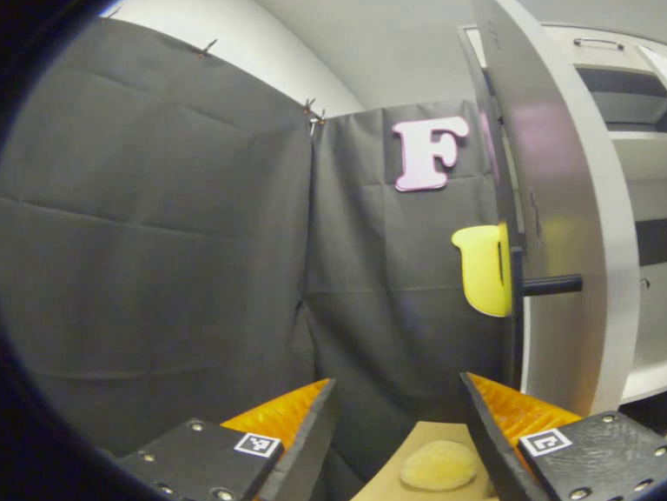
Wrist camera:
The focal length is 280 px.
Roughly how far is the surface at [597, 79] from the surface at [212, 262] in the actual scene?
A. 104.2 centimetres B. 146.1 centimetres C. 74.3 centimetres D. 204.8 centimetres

A.

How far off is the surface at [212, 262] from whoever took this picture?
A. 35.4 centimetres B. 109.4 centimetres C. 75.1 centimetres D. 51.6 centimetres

C.

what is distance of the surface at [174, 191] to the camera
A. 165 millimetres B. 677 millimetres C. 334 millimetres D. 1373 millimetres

B.

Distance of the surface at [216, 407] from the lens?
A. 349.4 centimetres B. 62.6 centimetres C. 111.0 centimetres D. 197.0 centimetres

B.

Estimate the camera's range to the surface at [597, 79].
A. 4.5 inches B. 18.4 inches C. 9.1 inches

C.

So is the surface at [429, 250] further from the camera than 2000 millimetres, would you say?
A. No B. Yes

A.

